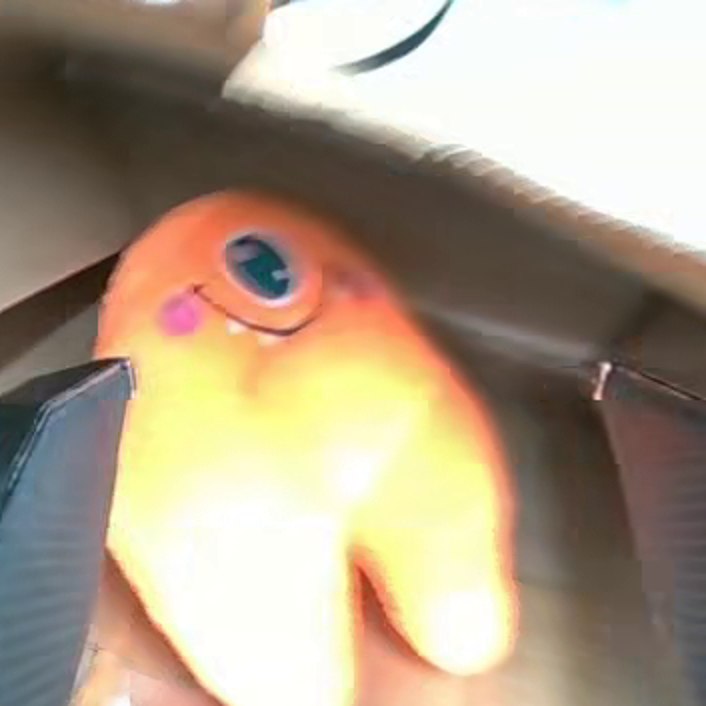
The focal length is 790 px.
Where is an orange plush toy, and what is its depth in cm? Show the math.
Location: (307, 439)
Edges: (122, 568), (450, 364)
Size in pixels = sqrt((450 - 122)^2 + (568 - 364)^2) = 386 px
Physical size: about 8.6 cm
Depth = focal length * physical size / size in pixels = 790 * 8.6 / 386 = 17.6 cm
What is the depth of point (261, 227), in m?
0.18
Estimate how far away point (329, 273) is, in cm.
18.6
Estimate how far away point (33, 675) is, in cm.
6.8
